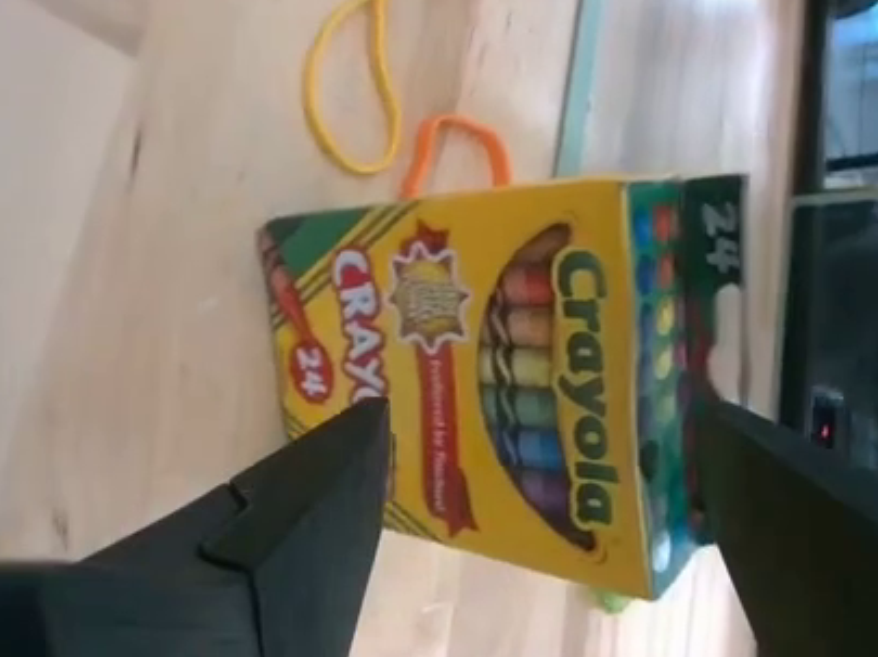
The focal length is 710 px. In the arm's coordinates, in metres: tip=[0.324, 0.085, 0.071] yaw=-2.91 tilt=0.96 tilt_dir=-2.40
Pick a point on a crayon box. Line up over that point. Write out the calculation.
Crayon box: at (508, 380)
Going straight down, the gripper lands at: (239, 394)
Error right in the image ≈ 0.008 m
Error up in the image ≈ 0.006 m
Image right, in the arm's axes = (cos(yaw), sin(yaw)) = (cos(-2.91), sin(-2.91)) = (-0.973, -0.230)
Image up, in the arm's axes = (-sin(yaw), cos(yaw)) = (0.230, -0.973)
Move = error right × image right + error up × image up = 0.008 × (-0.973, -0.230) + 0.006 × (0.230, -0.973) = (-0.006, -0.008) m
Goal = tip + move = (0.324, 0.085) + (-0.006, -0.008) = (0.318, 0.077) m
Length of the move = √((-0.006)² + (-0.008)²) = 0.010 m
Already lined up (within 0.02 m)? 0.010 < 0.02, so yes
